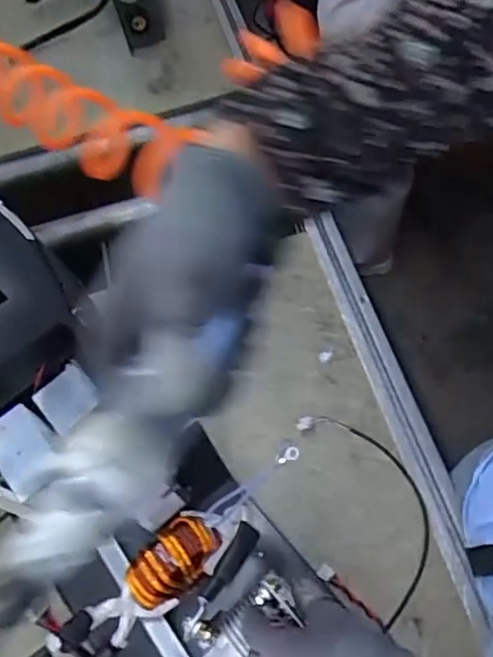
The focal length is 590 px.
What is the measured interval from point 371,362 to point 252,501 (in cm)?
21.2

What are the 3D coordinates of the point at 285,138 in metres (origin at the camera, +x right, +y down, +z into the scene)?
(0.018, -0.088, 0.269)

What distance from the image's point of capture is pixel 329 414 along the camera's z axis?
0.649m

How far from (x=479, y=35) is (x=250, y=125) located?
13.6 centimetres

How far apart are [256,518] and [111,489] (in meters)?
0.406

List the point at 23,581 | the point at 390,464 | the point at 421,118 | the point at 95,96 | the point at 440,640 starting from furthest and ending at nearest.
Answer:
the point at 390,464 > the point at 440,640 > the point at 95,96 > the point at 421,118 > the point at 23,581

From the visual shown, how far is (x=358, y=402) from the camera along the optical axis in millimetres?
657

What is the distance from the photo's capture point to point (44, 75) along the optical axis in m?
0.462

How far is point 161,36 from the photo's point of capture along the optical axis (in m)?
0.981

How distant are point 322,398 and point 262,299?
0.383 m

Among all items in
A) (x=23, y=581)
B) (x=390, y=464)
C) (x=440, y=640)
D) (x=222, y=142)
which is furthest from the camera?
(x=390, y=464)

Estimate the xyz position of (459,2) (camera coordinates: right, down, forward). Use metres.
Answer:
(0.111, -0.170, 0.300)

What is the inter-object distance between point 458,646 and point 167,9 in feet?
3.348

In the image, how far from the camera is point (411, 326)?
140.8 cm

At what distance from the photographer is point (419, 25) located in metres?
0.294

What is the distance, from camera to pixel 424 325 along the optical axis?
4.649 feet

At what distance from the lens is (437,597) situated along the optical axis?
1.837 ft

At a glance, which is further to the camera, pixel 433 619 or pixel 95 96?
pixel 433 619

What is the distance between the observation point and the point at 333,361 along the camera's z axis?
0.683 meters

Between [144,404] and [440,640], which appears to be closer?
[144,404]

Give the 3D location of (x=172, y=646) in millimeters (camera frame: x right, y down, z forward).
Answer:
(-66, 285, 532)

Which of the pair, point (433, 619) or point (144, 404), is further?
point (433, 619)
